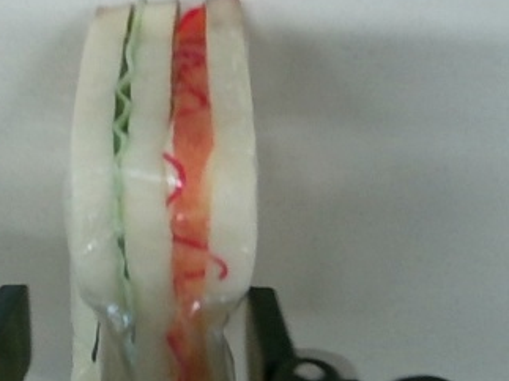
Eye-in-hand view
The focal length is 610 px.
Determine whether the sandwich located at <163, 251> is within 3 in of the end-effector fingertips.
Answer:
Yes
